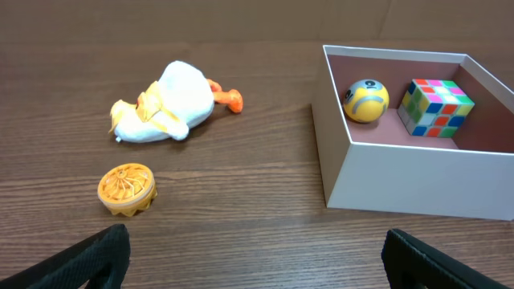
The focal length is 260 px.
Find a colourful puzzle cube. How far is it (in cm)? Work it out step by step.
Pixel: (436, 107)
Edge pixels: (434, 136), (437, 80)
Span in pixels = √((437 − 434)² + (136 − 80)²) = 56 px
Actual span ≈ 7.6 cm
Distance from the camera = focal length × actual span ÷ span in pixels = 260 × 7.6 ÷ 56 = 35.3 cm
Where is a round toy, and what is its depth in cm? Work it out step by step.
Pixel: (366, 96)
Edge pixels: (366, 79), (366, 122)
Span in pixels = 122 − 79 = 43 px
Actual span ≈ 5.6 cm
Distance from the camera = focal length × actual span ÷ span in pixels = 260 × 5.6 ÷ 43 = 33.9 cm
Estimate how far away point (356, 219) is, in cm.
26.0
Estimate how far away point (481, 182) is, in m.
0.229
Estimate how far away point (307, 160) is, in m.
0.316
